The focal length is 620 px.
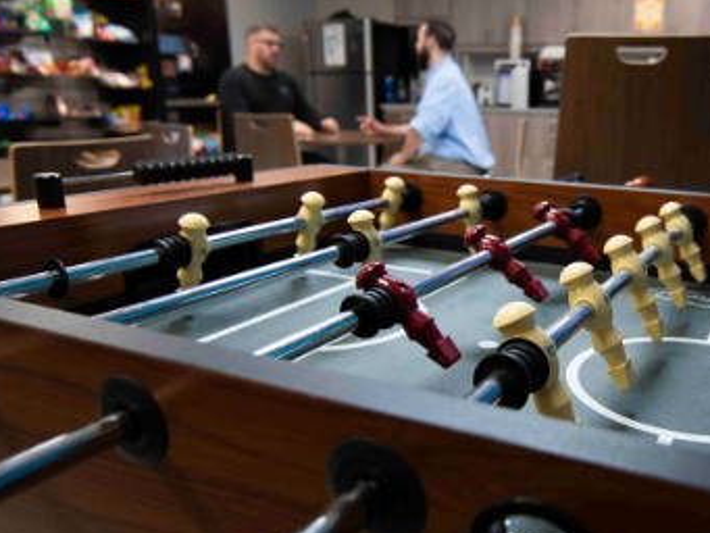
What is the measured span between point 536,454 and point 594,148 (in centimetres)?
175

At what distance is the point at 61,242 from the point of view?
34.1 inches

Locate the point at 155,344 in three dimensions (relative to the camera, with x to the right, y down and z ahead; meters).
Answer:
(-0.10, 0.04, 0.39)

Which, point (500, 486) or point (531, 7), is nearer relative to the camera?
point (500, 486)

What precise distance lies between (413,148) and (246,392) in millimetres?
2966

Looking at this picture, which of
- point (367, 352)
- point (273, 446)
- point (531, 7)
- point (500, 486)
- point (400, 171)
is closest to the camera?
point (500, 486)

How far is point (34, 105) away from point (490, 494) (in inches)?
197

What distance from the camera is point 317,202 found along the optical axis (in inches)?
37.0

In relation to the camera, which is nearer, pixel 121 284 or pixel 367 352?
pixel 367 352

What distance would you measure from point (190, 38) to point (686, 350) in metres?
5.55

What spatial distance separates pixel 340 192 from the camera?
1122 mm

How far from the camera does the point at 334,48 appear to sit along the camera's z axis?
5.40 meters

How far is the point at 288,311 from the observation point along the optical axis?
0.81 metres

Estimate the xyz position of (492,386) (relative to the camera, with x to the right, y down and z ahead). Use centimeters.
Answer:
(9, 8, 41)

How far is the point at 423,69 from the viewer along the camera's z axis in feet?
18.9

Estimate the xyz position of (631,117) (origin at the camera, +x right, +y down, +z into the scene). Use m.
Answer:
(0.85, -0.45, 1.72)

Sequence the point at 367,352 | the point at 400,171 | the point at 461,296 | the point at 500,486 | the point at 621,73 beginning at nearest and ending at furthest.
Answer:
the point at 500,486 < the point at 367,352 < the point at 461,296 < the point at 400,171 < the point at 621,73

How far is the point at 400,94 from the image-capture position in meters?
5.59

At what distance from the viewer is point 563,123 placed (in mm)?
1819

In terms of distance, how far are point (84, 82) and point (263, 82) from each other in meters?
1.51

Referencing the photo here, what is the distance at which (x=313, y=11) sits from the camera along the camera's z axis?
6.47 metres

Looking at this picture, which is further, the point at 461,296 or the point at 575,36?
the point at 575,36

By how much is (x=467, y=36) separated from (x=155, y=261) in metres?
5.23
